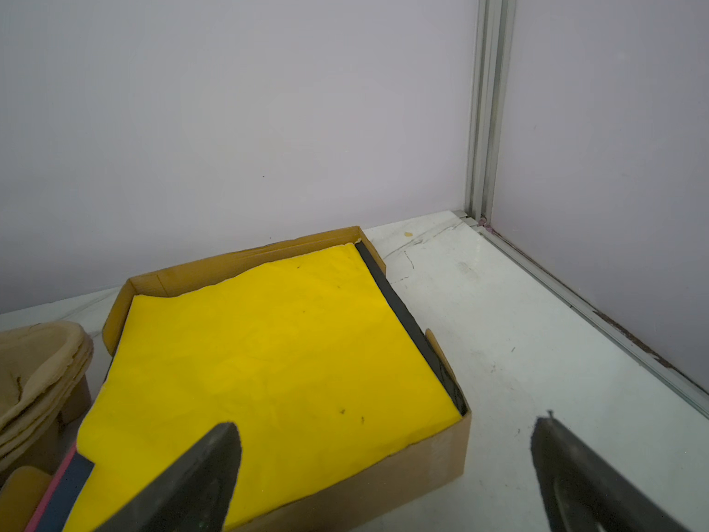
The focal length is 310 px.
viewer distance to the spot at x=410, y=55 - 36.5 centimeters.
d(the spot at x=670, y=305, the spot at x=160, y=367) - 40.9 centimeters.
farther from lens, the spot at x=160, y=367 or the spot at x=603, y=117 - The spot at x=603, y=117.
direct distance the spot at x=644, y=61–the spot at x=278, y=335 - 35.6 centimeters.
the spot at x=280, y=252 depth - 30.8 centimeters.
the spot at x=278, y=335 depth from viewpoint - 23.4 centimeters.
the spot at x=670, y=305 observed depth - 25.0 centimeters.
